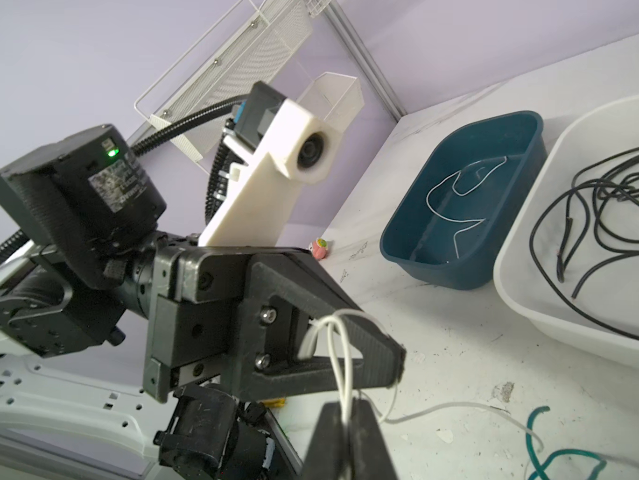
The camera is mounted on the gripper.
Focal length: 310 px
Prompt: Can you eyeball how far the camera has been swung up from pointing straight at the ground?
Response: 65°

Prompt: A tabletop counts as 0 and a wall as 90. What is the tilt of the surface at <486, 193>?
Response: 3°

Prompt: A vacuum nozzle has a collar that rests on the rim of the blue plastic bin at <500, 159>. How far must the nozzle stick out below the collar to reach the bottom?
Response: 0.06 m

